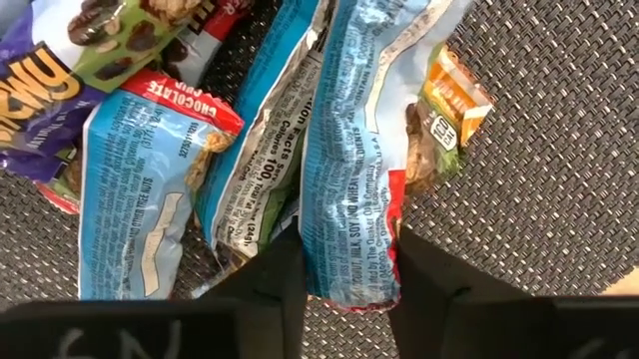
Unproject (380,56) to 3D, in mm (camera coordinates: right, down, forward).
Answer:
(15, -27, 73)

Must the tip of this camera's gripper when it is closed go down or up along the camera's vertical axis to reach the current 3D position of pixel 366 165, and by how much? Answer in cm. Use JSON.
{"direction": "up", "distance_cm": 2.2}

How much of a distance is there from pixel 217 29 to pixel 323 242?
6.8 centimetres

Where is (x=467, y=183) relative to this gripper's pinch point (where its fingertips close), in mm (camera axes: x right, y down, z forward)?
(46, -16, 12)

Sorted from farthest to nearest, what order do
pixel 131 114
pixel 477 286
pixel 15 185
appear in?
pixel 15 185
pixel 131 114
pixel 477 286

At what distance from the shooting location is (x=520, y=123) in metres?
0.11

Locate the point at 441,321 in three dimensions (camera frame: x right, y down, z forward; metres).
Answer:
(0.023, 0.027, 0.060)

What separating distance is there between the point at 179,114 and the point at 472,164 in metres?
0.10

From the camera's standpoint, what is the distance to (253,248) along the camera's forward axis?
10.7cm

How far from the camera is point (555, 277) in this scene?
130 millimetres

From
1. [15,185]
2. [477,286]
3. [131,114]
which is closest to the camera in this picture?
[477,286]

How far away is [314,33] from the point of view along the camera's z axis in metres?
0.09

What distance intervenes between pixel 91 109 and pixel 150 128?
0.01 meters

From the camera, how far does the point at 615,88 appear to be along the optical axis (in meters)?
0.11

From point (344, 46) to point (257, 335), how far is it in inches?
2.34

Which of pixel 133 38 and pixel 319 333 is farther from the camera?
pixel 319 333

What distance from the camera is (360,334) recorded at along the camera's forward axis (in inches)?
5.59

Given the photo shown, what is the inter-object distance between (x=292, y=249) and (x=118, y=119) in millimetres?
55

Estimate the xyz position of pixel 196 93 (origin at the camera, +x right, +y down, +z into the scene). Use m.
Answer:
(-0.032, -0.023, 0.087)

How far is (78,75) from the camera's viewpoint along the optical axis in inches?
2.84

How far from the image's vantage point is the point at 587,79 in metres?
0.11

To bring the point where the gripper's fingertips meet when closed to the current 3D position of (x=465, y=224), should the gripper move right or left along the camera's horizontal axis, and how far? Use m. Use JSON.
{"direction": "right", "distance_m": 0.047}

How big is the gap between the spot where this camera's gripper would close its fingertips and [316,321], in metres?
0.06

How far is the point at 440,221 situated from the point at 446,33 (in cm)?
7.4

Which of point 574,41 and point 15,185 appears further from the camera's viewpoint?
point 15,185

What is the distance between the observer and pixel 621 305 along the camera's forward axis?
1.38 inches

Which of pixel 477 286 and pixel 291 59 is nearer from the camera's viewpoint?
pixel 477 286
